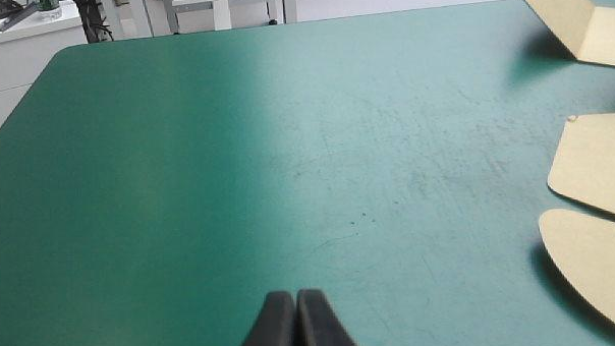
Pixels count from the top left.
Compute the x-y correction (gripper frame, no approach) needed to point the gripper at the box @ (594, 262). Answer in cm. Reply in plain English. To center the box @ (594, 262) on the tool axis, the gripper moves 20.4 cm to the right and 9.0 cm down.
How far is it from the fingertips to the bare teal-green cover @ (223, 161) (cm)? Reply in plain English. The distance separating the bare teal-green cover @ (223, 161) from the fingertips is 36.2 cm.
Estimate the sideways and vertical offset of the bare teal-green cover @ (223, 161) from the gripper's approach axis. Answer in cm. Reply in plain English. The alignment correction needed for the bare teal-green cover @ (223, 161) in the gripper frame is 6.1 cm to the left and 6.5 cm down.
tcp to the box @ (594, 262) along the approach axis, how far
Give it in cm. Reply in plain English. The box @ (594, 262) lies ahead of the gripper tips, along the gripper axis, by 20.0 cm.
